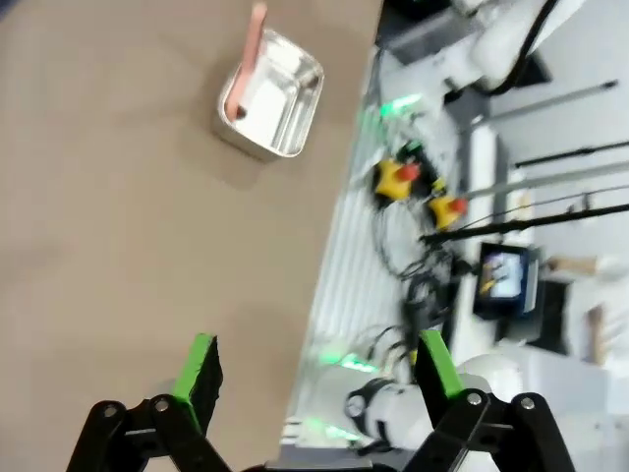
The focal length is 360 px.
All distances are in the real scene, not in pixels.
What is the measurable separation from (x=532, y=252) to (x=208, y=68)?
3.267ft

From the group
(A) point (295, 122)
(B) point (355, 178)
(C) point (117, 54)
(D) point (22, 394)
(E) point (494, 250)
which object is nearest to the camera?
(D) point (22, 394)

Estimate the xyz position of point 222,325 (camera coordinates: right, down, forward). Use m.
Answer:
(-0.116, 0.108, 0.439)

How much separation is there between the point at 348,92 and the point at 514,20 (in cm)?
40.2

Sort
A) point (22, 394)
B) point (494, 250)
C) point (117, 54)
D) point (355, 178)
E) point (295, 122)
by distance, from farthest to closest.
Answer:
point (494, 250), point (355, 178), point (295, 122), point (117, 54), point (22, 394)

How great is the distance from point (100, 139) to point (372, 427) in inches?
23.45

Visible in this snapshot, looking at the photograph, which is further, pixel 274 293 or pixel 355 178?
pixel 355 178

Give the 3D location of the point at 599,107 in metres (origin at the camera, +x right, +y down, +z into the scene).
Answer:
(2.300, -1.078, 2.069)

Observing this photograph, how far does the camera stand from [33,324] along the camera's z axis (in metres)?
0.300

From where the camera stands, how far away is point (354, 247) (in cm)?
78.6

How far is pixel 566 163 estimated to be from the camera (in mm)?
2180

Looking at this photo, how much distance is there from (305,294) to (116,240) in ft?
0.897

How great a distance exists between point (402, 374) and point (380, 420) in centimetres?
30.7

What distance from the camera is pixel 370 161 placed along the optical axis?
855 millimetres

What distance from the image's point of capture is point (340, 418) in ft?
2.001

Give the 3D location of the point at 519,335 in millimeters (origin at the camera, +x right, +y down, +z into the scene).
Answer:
(685, 314, 1027)

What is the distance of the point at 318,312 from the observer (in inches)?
27.94

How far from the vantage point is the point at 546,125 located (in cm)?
243.1

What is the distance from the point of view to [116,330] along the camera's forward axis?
0.359 metres

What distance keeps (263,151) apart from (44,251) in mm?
300

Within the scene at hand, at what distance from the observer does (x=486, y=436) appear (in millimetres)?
87

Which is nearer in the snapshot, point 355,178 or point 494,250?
point 355,178

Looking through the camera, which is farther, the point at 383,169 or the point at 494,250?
the point at 494,250
